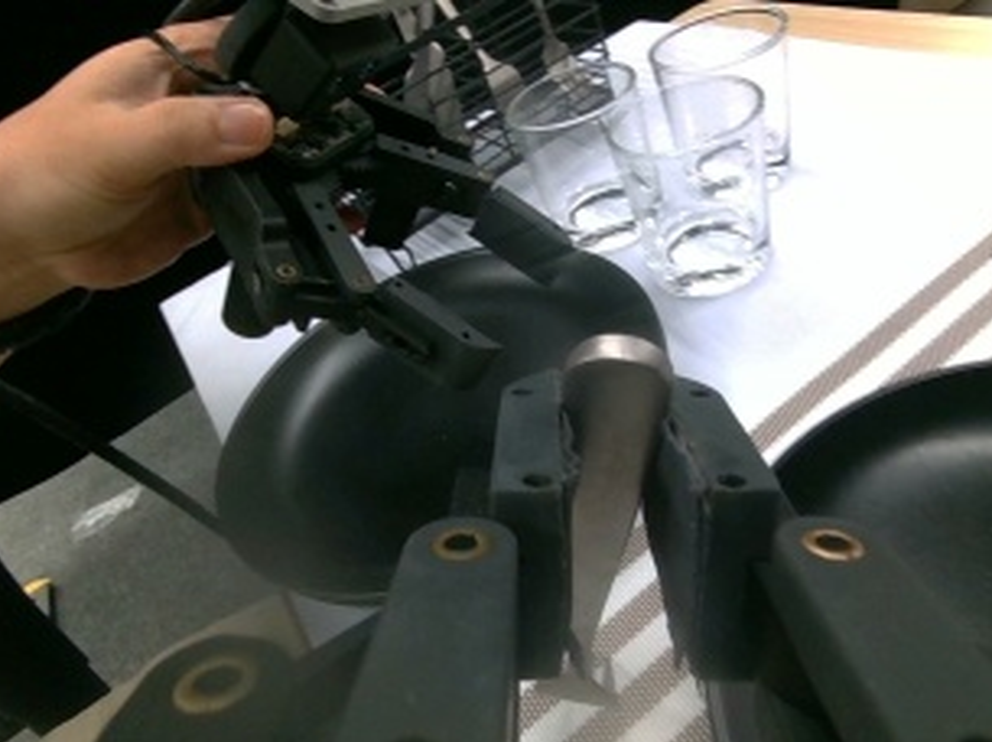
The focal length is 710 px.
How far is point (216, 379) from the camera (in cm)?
45.4
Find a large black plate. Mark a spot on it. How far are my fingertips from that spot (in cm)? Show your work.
Where the fingertips would meet: at (601, 429), depth ≈ 11.2 cm
Large black plate: at (356, 444), depth ≈ 33.7 cm
Ahead = object depth - fingertip depth = 33.7 - 11.2 = 22.5 cm
Right of the fingertips ≈ -9.9 cm
Down from the fingertips ≈ 2.0 cm
Total distance = sqrt(ahead^2 + right^2 + down^2) = sqrt(22.5^2 + (-9.9)^2 + 2.0^2) = 24.7 cm
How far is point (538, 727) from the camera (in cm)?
23.4
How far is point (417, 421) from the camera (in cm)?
33.4
